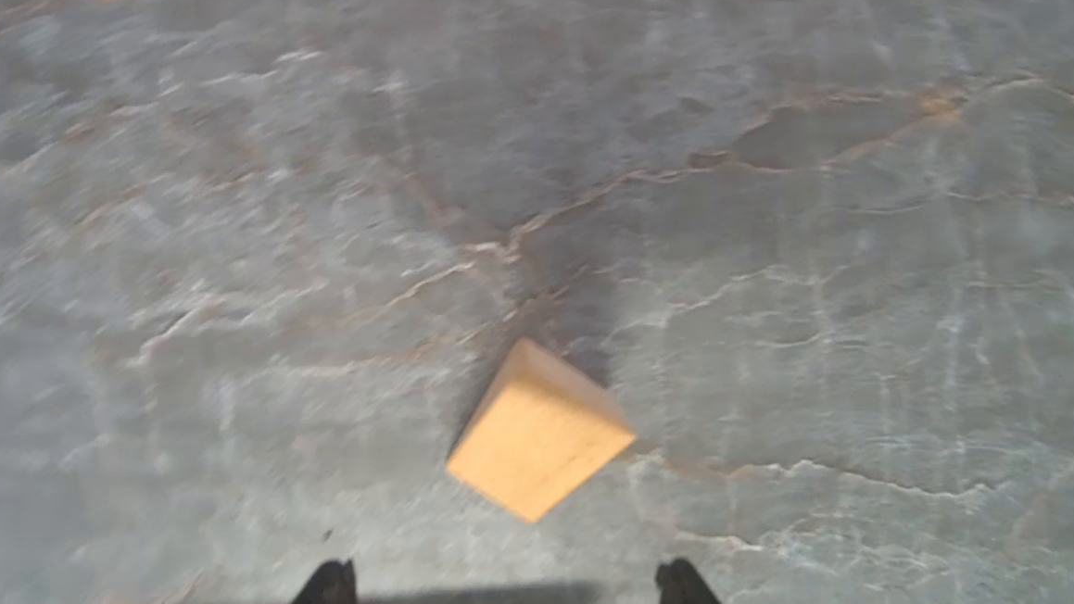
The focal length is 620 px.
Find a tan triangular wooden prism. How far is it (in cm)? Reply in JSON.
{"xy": [547, 431], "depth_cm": 15.3}
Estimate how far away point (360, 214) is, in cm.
17.6
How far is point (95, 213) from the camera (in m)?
0.176
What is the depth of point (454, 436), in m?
0.176
